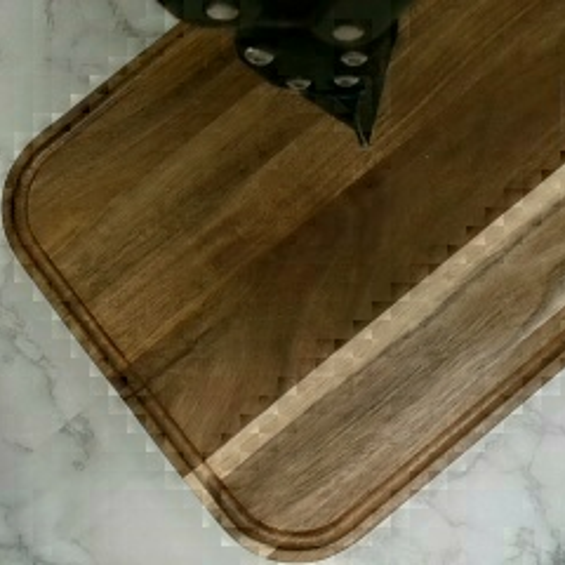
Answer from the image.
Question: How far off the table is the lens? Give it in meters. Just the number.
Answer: 0.438

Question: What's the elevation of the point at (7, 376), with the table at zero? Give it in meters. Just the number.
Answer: 0.000

